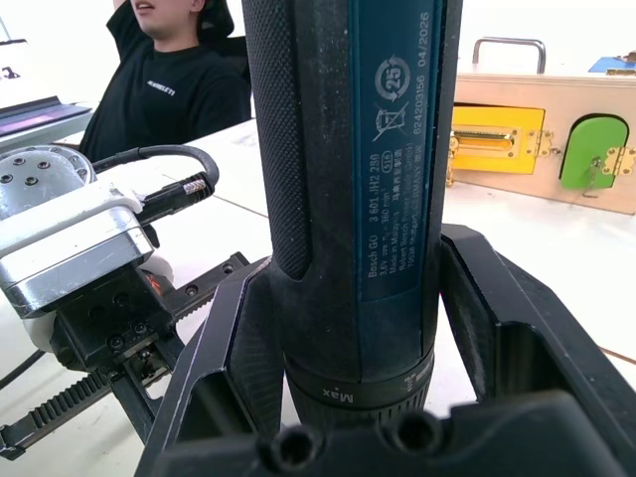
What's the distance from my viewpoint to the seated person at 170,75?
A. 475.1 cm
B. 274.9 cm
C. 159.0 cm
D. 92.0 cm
D
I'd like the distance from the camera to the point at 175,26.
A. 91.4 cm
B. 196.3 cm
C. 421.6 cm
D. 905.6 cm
A
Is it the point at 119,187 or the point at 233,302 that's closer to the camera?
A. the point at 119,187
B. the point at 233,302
B
